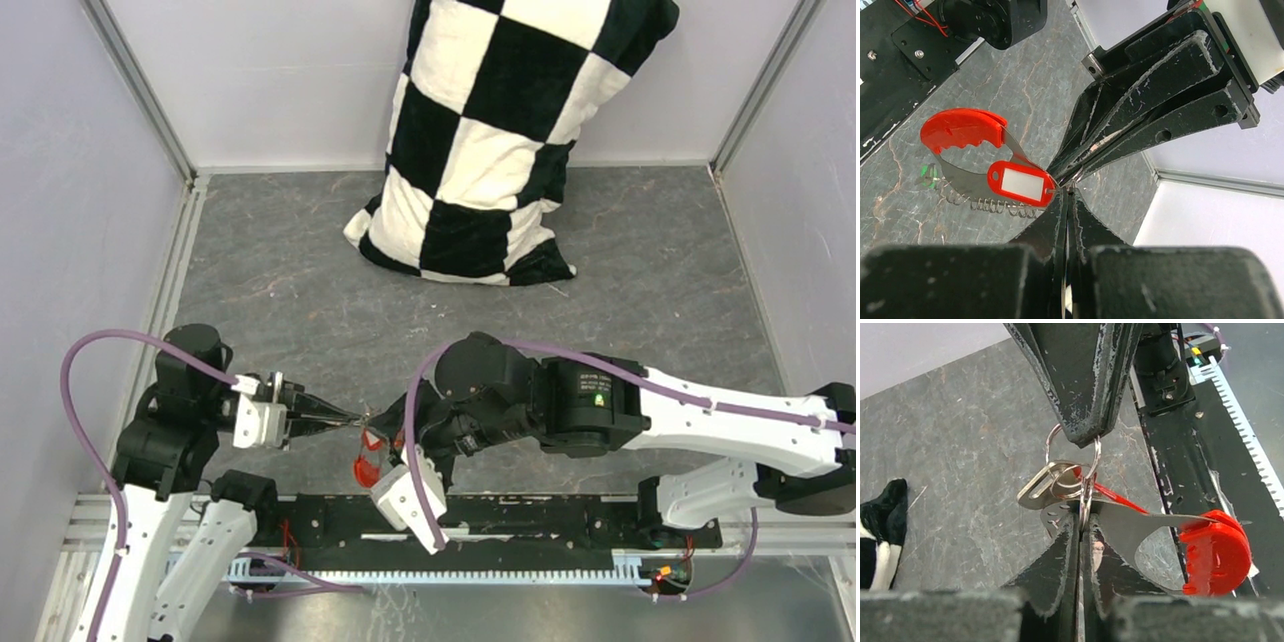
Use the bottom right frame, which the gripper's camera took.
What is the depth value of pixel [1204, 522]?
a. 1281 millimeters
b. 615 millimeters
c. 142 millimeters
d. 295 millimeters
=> c.
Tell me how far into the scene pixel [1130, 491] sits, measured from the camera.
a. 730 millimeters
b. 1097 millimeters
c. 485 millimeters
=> c.
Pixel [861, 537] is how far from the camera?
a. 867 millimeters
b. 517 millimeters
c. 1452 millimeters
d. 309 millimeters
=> b.
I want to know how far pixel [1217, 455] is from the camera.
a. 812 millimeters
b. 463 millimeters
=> b.
